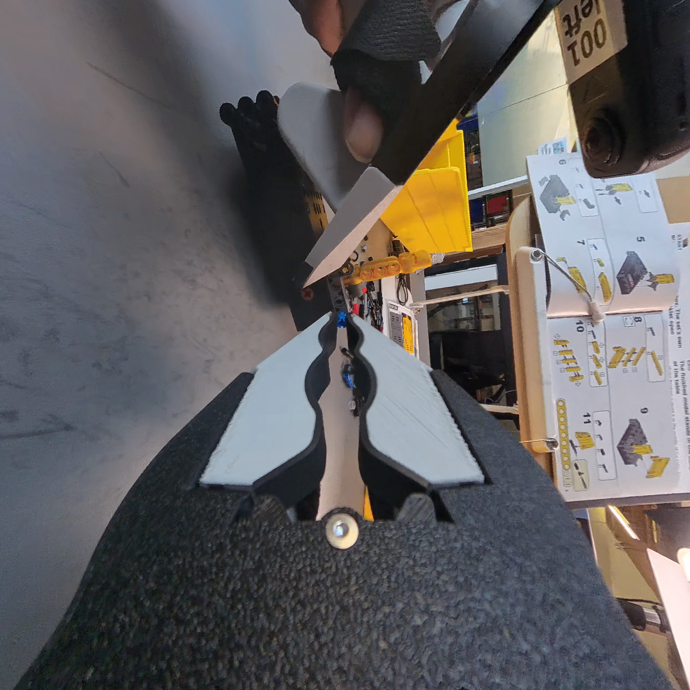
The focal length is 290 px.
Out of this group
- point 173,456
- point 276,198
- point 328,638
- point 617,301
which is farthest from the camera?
point 617,301

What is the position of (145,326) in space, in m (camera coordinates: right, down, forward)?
(-0.073, -0.007, 0.106)

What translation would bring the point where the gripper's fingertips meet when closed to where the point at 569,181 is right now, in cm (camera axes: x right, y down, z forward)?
(23.9, -16.0, 15.6)

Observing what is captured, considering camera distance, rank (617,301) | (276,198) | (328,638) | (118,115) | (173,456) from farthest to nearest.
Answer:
(617,301) → (276,198) → (118,115) → (173,456) → (328,638)

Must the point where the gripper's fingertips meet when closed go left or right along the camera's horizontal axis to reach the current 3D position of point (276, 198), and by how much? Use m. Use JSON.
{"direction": "left", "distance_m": 0.033}

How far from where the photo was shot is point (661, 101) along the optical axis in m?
0.110

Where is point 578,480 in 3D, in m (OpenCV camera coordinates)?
(0.241, 0.140, 0.298)

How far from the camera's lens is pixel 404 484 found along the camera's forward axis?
0.067 meters

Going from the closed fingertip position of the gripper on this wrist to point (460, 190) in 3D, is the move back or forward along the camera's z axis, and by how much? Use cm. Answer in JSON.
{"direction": "forward", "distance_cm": 13.8}

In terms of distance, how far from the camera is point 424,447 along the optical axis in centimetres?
7.1

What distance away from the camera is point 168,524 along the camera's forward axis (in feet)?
0.184

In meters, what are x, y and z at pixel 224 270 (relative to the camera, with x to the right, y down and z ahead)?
(-0.059, -0.036, 0.142)

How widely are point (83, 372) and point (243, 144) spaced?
11.5 cm

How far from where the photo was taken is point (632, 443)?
299 millimetres

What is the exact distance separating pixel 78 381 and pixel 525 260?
0.352m

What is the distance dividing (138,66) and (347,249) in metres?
0.105

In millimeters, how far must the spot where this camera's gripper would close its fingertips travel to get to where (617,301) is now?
308

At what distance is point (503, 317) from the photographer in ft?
5.450

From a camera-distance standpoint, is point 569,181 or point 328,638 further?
point 569,181

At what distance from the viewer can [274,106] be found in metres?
0.126

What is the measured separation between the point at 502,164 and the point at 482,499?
192.00 inches

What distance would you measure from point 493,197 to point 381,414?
5.044m

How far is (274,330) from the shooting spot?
172 mm

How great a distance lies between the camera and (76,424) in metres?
0.086

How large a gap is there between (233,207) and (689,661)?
2.564 ft

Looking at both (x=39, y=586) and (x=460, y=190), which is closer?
(x=39, y=586)
